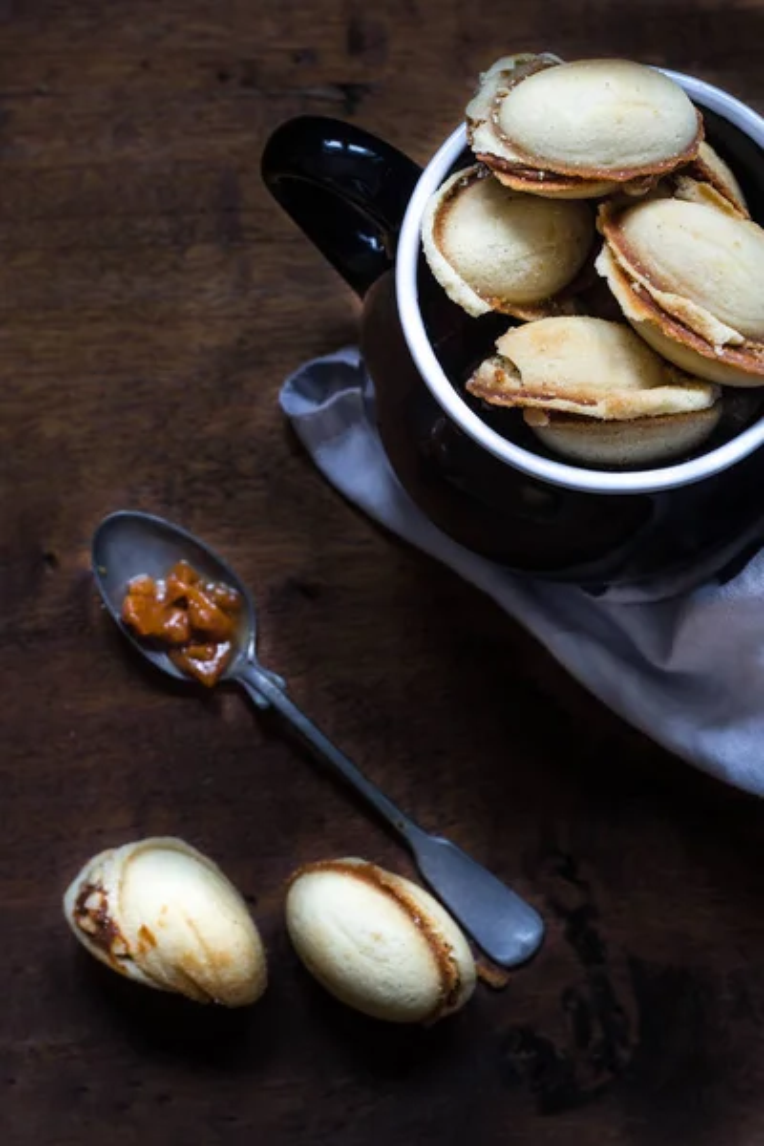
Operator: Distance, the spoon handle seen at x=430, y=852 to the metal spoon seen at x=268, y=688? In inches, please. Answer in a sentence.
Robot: The distance is about 1.9 inches.
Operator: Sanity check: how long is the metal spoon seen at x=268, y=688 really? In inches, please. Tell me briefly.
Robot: around 5.1 inches
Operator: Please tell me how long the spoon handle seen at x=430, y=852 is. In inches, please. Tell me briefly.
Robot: 3.4 inches, roughly.
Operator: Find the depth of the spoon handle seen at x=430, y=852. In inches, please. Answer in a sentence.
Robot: The camera is 18.3 inches from the spoon handle seen at x=430, y=852.
